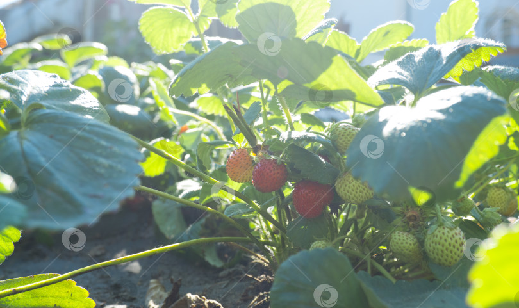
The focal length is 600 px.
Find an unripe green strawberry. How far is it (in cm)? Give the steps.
Pixel: (445, 245)
Edge pixels: (433, 261), (458, 227)
Size in pixels = sqrt((458 - 433)^2 + (261 - 227)^2) = 42 px
Real size: about 2.7 cm
Distance = focal length * real size / size in pixels = 600 * 2.7 / 42 = 38.6 cm
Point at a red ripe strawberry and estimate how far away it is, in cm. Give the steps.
Pixel: (311, 198)
Edge pixels: (293, 204), (332, 191)
Size in pixels = sqrt((332 - 293)^2 + (204 - 191)^2) = 41 px
Real size: about 2.9 cm
Distance = focal length * real size / size in pixels = 600 * 2.9 / 41 = 42.4 cm
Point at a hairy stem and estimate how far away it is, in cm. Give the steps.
Pixel: (211, 181)
Edge pixels: (132, 136), (286, 230)
Size in pixels = sqrt((286 - 132)^2 + (230 - 136)^2) = 180 px
Real size: about 13.3 cm
Distance = focal length * real size / size in pixels = 600 * 13.3 / 180 = 44.3 cm
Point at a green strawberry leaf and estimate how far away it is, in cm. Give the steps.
Pixel: (429, 143)
Edge pixels: (352, 171), (506, 116)
Size in pixels = sqrt((506 - 352)^2 + (171 - 116)^2) = 164 px
Real size: about 8.6 cm
Distance = focal length * real size / size in pixels = 600 * 8.6 / 164 = 31.5 cm
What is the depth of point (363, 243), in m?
0.442
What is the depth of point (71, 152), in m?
0.330
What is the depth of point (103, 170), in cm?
32.5
